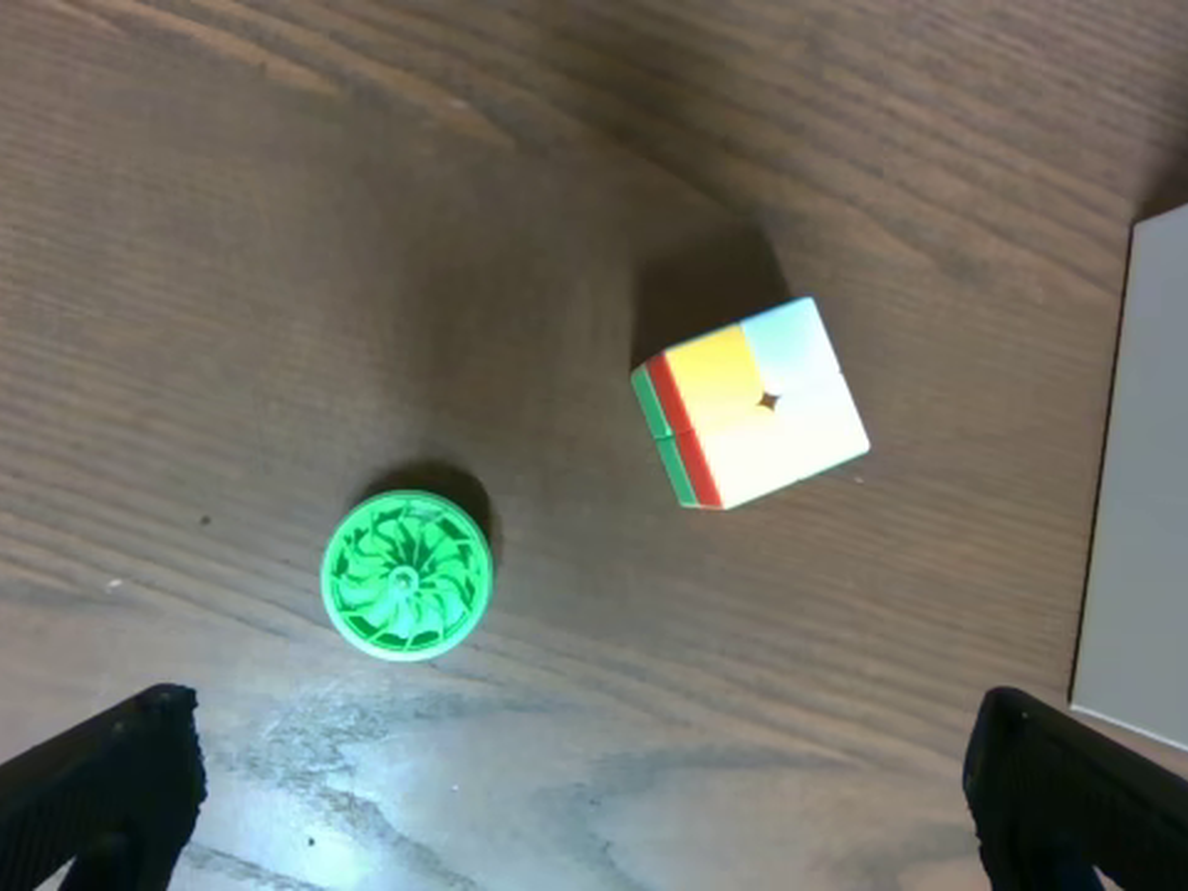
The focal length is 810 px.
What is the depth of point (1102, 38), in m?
0.311
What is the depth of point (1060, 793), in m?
0.079
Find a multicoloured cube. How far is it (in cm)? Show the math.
Position in the image: (746, 399)
Edge pixels: (717, 329), (780, 485)
Span in the image = sqrt((780 - 717)**2 + (485 - 329)**2) = 168 px
Real span ~ 4.9 cm
Distance = focal length * real span / span in the image = 810 * 4.9 / 168 = 23.6 cm
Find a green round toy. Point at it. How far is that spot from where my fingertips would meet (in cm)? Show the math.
Where the fingertips would meet: at (563, 731), depth ~ 9.5 cm
Green round toy: at (404, 570), depth ~ 24.1 cm
Forward = object depth - fingertip depth = 24.1 - 9.5 = 14.6 cm
Right of the fingertips ~ -4.9 cm
Down from the fingertips ~ 0.3 cm
Distance = sqrt(forward**2 + right**2 + down**2) = sqrt(14.6**2 + (-4.9)**2 + 0.3**2) = 15.4 cm
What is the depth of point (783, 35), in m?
0.294
